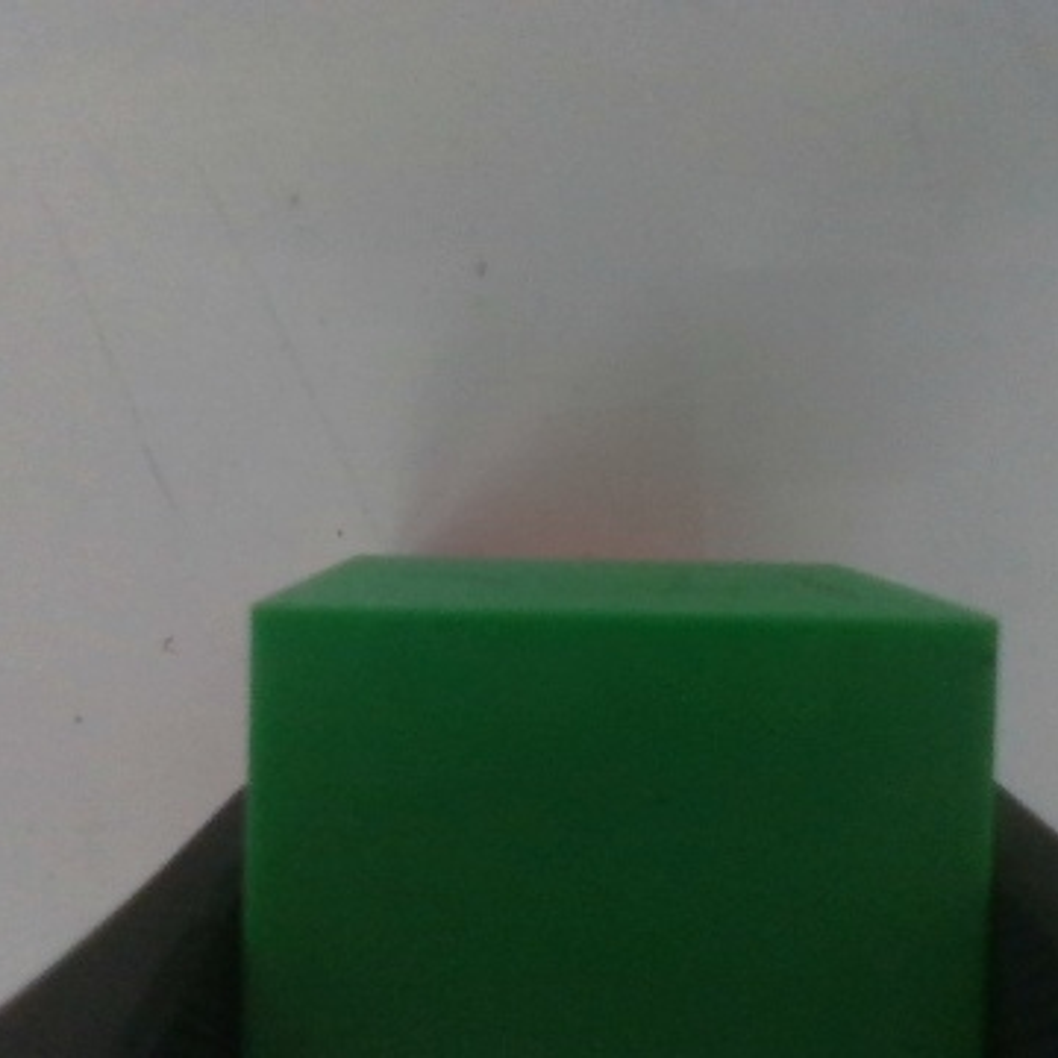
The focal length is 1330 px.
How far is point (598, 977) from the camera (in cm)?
9.3
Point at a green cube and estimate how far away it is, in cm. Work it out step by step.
Location: (621, 794)
Edge pixels: (251, 808), (991, 808)
Size in the image = 991 - 251 = 740 px
Actual size: about 5.6 cm
Depth = focal length * actual size / size in the image = 1330 * 5.6 / 740 = 10.1 cm
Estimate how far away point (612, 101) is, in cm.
19.8
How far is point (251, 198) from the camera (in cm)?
19.6
